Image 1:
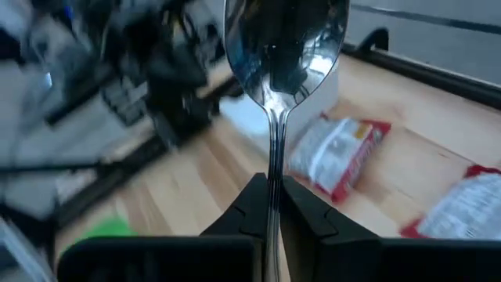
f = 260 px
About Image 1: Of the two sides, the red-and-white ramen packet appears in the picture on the right.
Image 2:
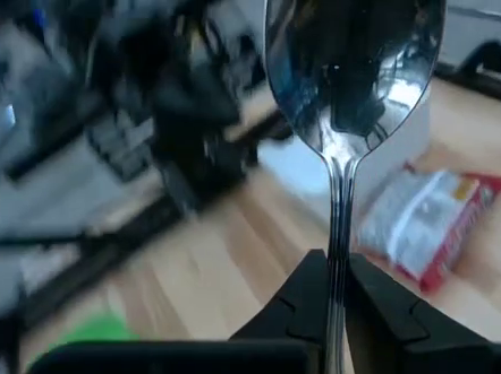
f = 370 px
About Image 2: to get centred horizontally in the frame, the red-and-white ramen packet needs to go left.
